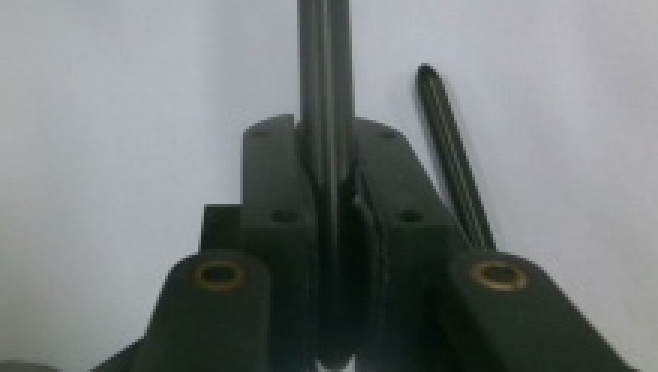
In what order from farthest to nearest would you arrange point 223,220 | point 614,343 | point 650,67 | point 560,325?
1. point 650,67
2. point 614,343
3. point 223,220
4. point 560,325

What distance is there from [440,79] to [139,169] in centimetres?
8.8

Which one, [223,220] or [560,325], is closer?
[560,325]

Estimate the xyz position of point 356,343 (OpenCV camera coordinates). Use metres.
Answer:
(0.003, 0.021, 0.090)

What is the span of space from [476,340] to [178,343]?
0.093 ft

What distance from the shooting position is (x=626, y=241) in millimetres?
169

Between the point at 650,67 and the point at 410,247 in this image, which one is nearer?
the point at 410,247

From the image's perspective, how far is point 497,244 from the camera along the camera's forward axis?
0.170m

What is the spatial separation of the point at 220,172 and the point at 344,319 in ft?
0.320

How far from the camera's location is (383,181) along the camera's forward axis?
0.290ft

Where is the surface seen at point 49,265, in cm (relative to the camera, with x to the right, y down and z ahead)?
(-7.6, 2.2, 17.3)

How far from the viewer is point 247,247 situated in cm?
7.8

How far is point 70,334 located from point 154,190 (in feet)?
0.143

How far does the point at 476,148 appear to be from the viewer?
17.9 centimetres

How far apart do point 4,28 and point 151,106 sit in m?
0.062

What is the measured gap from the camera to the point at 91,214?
178 mm

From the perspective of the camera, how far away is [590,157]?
17.6cm

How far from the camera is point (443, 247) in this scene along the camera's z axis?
7.9cm

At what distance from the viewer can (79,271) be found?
172mm

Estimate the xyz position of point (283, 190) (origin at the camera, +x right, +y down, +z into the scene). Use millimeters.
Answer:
(-6, 0, 87)

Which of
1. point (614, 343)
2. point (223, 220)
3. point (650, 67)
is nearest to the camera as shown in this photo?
point (223, 220)

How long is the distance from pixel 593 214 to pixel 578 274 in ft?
0.053

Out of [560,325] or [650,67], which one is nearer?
[560,325]
